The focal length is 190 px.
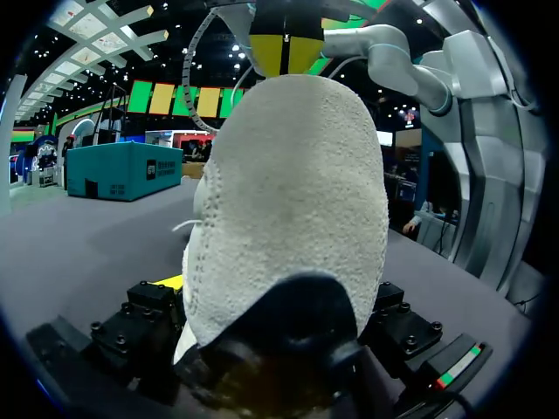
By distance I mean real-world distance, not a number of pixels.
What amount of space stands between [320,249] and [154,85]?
6.210 metres

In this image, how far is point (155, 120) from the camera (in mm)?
4003

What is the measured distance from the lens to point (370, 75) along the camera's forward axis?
1.108ft

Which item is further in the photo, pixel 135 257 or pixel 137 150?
pixel 137 150

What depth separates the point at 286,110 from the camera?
0.173ft

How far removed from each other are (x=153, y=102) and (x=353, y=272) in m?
6.012

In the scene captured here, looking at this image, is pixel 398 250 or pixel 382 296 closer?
pixel 382 296

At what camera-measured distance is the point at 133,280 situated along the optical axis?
115 mm

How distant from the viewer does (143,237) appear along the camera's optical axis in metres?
0.196

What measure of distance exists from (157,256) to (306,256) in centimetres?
17.8

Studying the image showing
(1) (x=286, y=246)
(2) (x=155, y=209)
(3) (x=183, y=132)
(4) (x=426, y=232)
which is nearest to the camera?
(1) (x=286, y=246)

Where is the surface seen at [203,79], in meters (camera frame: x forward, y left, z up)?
(3.968, 1.964, 3.615)

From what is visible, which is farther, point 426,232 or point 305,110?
point 426,232

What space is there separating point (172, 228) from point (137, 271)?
12.0cm

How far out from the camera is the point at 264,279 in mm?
48

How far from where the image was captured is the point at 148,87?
11.844 feet

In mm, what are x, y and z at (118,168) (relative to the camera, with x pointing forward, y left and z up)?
(311, 362, 94)

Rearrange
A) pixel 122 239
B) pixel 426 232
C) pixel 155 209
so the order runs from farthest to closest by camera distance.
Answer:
pixel 426 232 > pixel 155 209 > pixel 122 239

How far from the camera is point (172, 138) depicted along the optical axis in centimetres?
424.6

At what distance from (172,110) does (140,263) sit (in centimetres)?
554.7

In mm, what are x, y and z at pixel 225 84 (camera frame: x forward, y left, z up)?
(4191, 1328, 3491)

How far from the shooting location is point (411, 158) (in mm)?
3210

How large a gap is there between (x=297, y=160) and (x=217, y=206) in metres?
0.027
